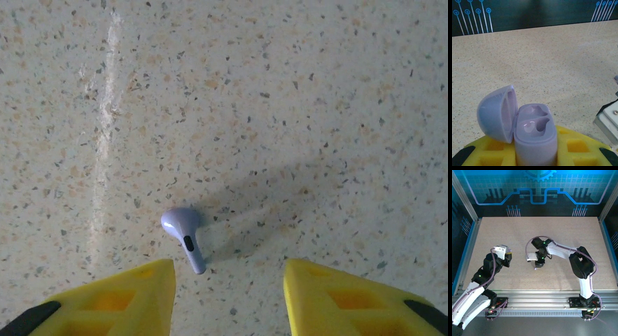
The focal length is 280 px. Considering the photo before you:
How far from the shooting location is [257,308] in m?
0.133

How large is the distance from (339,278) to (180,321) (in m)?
0.093

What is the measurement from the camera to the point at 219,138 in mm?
125

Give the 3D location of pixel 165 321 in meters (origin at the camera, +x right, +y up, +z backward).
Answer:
(-0.018, -0.045, -0.082)

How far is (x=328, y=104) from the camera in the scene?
122mm

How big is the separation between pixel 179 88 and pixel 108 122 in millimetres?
37

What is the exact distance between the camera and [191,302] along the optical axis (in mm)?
133

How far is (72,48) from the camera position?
12.3cm

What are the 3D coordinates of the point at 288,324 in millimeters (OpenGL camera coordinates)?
(31, -75, -133)

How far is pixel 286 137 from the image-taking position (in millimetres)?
124

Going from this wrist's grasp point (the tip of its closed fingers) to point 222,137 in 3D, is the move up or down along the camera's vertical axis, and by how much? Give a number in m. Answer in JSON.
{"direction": "up", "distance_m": 0.050}

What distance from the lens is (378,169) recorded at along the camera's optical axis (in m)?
0.125

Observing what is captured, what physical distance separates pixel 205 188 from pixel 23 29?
10.9 centimetres

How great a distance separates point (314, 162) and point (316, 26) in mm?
60

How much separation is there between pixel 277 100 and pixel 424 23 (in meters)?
0.071

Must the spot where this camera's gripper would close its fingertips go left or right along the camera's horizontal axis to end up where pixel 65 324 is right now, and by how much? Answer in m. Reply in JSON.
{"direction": "left", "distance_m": 0.035}

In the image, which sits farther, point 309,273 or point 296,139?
point 296,139

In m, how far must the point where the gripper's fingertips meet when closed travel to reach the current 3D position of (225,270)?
0.041

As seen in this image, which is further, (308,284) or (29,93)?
(29,93)

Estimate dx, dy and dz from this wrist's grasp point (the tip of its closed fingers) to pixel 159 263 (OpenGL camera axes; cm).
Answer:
(-2.2, 0.6, 0.7)

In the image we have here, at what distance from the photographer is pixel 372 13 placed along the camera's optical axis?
118 millimetres

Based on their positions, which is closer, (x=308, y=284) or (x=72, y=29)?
(x=308, y=284)

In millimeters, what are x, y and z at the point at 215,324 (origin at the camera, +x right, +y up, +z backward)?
(-5, -76, -134)

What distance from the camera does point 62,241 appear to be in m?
0.132

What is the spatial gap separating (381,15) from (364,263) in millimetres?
113
